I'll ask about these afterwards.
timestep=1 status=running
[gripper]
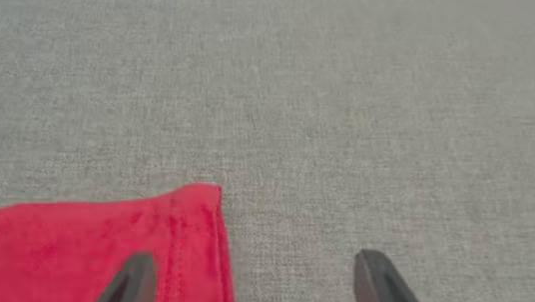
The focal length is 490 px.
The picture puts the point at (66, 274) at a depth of 141 mm.
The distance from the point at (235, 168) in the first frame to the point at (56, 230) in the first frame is 62 mm.
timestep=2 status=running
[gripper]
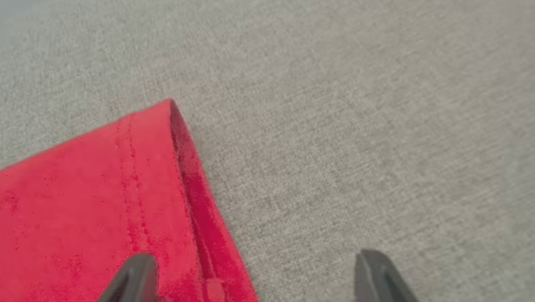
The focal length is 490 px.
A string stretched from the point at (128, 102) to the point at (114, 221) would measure 63 mm.
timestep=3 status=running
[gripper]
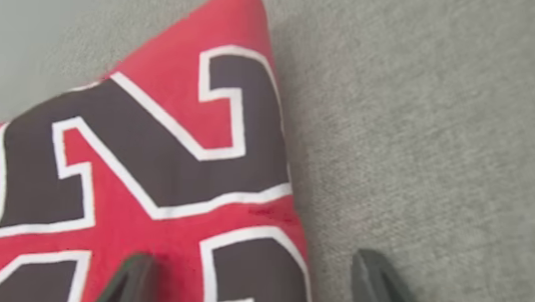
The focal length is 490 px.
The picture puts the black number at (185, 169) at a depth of 104 mm.
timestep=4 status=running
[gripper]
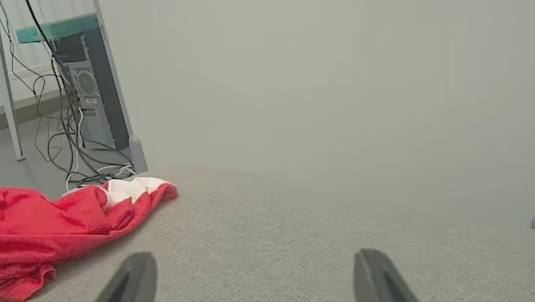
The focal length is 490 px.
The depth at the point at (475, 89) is 638 mm.
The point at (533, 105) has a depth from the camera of 598 mm.
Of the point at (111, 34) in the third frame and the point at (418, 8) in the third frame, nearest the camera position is the point at (418, 8) in the third frame.
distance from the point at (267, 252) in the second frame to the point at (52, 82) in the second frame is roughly 133 mm
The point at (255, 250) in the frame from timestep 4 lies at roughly 360 mm from the camera.
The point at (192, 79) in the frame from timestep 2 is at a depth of 184 mm.
